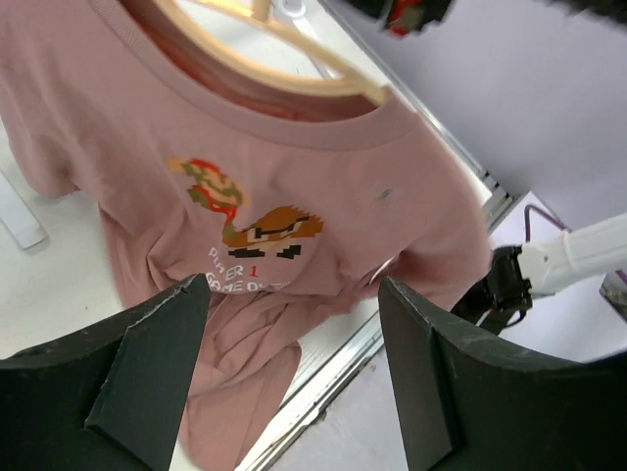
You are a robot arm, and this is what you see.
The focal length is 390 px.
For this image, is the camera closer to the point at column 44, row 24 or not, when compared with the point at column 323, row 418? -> yep
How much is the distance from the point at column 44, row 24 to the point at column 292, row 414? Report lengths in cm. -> around 46.5 centimetres
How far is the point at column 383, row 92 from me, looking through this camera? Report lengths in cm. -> around 20.5 centimetres
